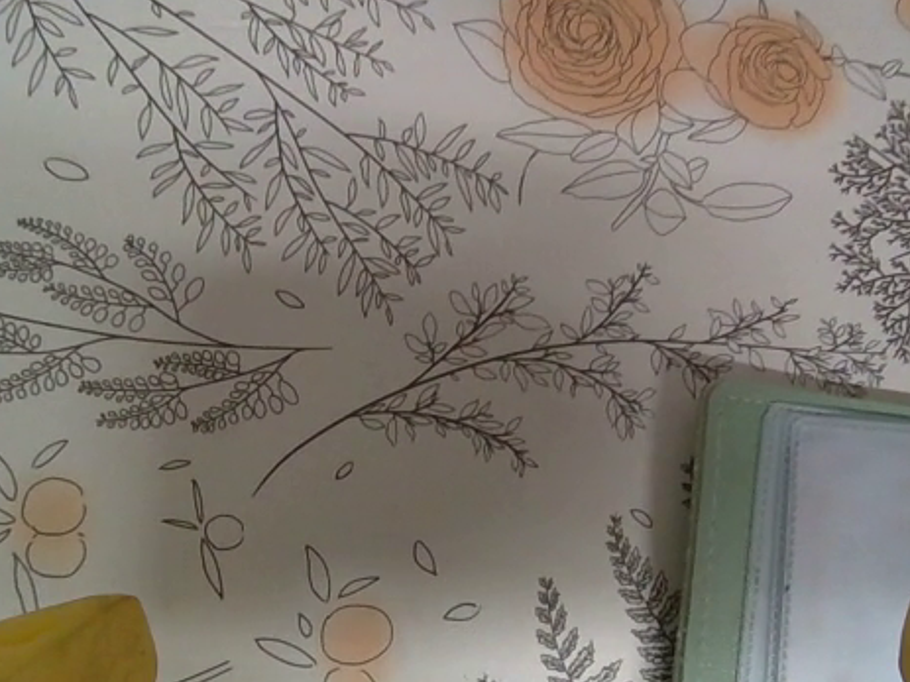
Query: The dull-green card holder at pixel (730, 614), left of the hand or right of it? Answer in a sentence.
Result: To bring the tool in line with the dull-green card holder at pixel (730, 614), nudge it right.
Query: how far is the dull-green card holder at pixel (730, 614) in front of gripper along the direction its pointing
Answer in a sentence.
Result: The approach depth from the fingertips to the dull-green card holder at pixel (730, 614) is about 3.7cm.
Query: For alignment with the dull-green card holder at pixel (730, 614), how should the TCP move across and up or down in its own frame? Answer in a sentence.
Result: Aligning the claw with the dull-green card holder at pixel (730, 614) in the gripper's frame takes 3.8cm right and 3.5cm down.
